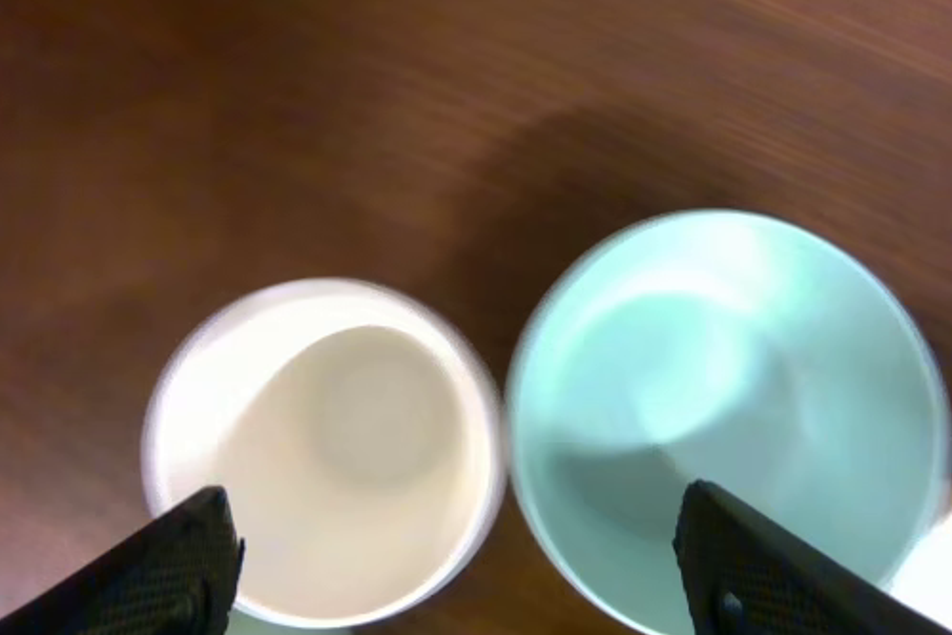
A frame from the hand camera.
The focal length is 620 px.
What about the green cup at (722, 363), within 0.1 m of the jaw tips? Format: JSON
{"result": false}

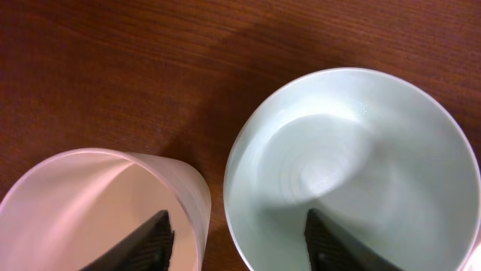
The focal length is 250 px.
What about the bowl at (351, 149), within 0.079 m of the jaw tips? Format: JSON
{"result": false}

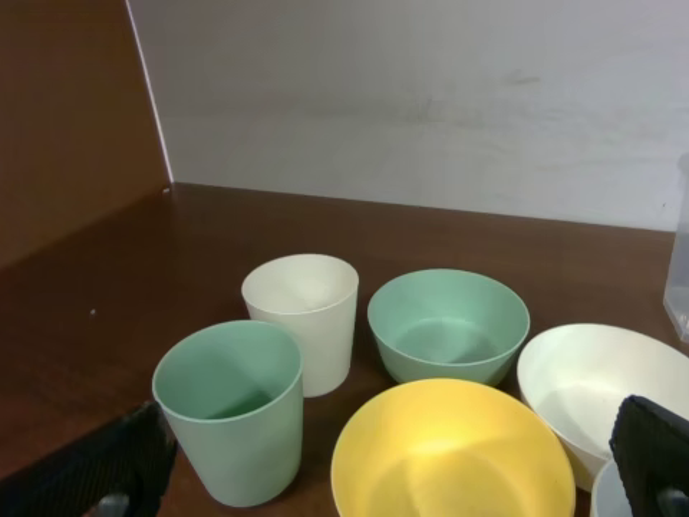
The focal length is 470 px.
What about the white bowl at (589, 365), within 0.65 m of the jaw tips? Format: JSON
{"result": true}

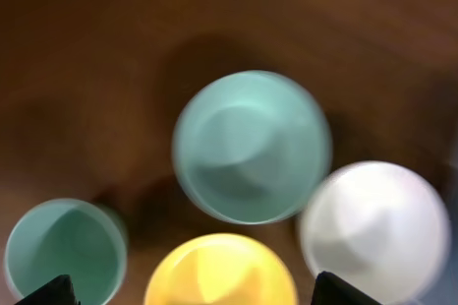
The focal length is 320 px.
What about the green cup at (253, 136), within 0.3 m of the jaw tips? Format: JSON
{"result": true}

